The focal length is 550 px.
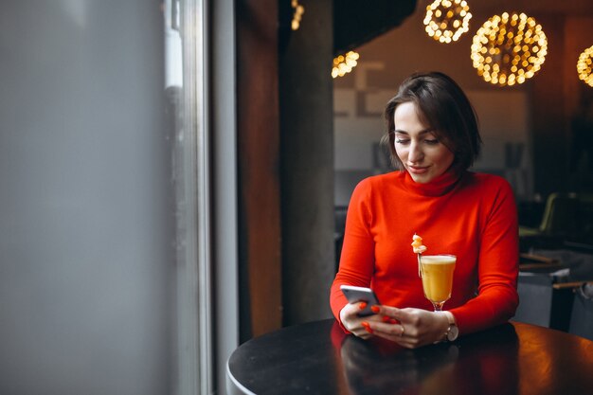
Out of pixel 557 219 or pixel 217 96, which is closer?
pixel 217 96

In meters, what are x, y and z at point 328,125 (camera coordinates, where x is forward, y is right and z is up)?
(2.61, 0.15, 0.34)

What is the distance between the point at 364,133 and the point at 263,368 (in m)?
5.35

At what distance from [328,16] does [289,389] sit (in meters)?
2.08

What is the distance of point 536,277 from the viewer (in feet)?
7.43

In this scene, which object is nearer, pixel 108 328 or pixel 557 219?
pixel 108 328

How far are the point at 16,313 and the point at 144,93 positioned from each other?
80 cm

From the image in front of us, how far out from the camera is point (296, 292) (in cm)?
256

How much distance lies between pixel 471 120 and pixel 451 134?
0.36 ft

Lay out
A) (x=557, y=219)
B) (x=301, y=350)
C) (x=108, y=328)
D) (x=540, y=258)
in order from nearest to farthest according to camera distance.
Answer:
(x=301, y=350), (x=108, y=328), (x=540, y=258), (x=557, y=219)

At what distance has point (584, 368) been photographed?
1.01m

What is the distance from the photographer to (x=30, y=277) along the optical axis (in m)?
1.07

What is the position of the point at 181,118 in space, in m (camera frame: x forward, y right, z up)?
(1.99, -0.42, 0.28)

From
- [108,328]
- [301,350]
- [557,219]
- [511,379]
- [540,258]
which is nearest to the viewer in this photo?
[511,379]

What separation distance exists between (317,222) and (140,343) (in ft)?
3.94

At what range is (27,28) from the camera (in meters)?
1.04

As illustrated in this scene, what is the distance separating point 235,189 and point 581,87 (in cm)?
627

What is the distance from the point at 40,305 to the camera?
1.11 m

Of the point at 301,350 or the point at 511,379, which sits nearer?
the point at 511,379

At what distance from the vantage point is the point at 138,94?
5.21ft

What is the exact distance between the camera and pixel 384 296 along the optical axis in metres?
1.48

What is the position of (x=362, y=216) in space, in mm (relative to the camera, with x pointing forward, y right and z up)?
(1507, 180, -52)

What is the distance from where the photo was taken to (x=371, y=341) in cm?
119
